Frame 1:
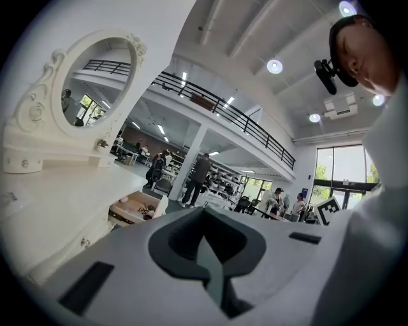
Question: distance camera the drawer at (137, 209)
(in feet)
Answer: 1.7 feet or so.

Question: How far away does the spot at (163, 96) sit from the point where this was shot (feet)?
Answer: Its depth is about 7.8 feet.

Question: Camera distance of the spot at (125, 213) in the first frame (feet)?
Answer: I'd say 1.1 feet.

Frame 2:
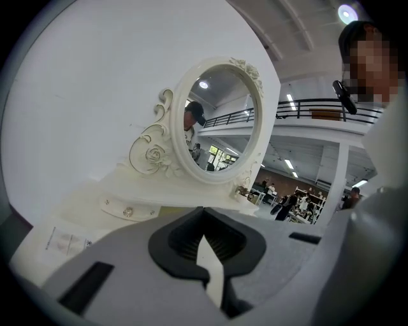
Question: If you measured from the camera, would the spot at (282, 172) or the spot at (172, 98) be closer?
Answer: The spot at (172, 98) sits closer.

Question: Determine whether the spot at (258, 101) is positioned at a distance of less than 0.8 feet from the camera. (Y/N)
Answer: N

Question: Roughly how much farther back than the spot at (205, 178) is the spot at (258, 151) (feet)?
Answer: Close to 0.4 feet.

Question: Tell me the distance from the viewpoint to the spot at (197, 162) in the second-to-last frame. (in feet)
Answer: 8.0 feet from the camera.

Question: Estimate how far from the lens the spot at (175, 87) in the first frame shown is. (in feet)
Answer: Approximately 8.8 feet.

